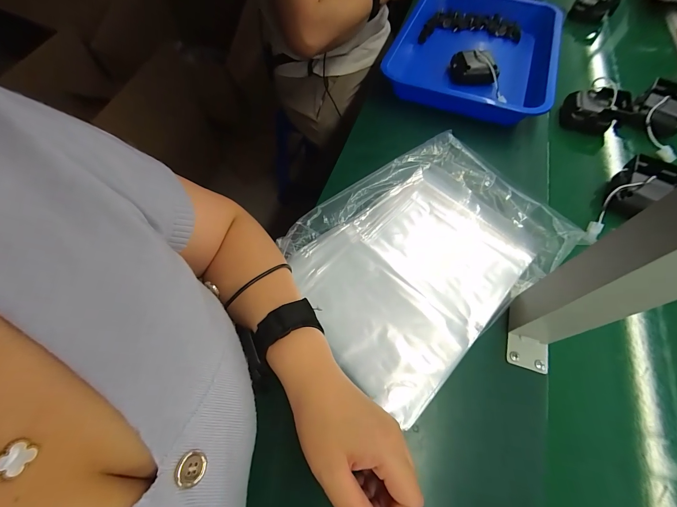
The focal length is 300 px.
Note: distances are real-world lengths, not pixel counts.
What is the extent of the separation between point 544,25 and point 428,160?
48.0cm

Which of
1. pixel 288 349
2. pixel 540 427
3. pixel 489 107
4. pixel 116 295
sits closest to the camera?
pixel 116 295

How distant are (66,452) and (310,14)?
2.177ft

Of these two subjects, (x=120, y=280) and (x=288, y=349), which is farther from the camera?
(x=288, y=349)

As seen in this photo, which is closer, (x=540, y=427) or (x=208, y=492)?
(x=208, y=492)

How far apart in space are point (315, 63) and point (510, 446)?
0.838m

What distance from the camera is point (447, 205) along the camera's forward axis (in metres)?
0.393

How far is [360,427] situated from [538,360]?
0.713ft

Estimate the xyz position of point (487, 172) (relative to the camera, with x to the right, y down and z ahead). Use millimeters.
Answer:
(216, -117, 427)

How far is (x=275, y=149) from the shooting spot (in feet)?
3.985

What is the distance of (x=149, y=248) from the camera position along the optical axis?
7.45 inches

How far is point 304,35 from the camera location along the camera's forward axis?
560 mm

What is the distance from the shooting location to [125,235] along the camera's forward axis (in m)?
0.180

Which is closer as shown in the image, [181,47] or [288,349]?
[288,349]

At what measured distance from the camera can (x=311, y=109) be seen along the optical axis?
2.839ft

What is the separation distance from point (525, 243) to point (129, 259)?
0.401m

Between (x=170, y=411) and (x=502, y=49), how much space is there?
0.811 meters

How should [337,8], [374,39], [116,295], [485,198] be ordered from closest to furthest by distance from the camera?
1. [116,295]
2. [485,198]
3. [337,8]
4. [374,39]

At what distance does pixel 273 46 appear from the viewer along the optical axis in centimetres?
79.3

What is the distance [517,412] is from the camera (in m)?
0.300

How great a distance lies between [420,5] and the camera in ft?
1.977

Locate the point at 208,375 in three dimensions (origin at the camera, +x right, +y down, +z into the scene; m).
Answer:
(-0.084, 0.079, 0.192)

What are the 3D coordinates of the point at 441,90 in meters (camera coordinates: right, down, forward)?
(0.161, -0.254, 0.462)
